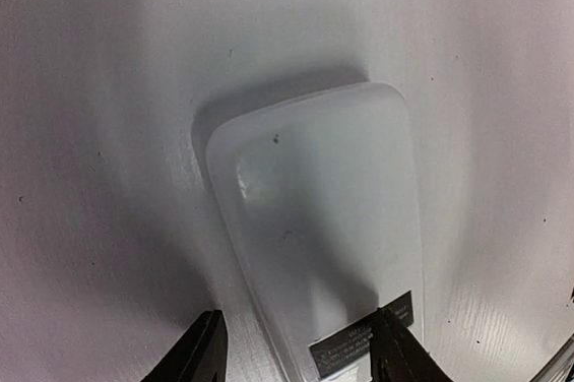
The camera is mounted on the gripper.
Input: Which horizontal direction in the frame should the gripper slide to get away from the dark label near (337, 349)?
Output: left
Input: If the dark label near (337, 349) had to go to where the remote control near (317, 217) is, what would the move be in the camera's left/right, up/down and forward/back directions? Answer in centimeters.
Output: 0.8 centimetres left / 4.5 centimetres up / 1.2 centimetres back
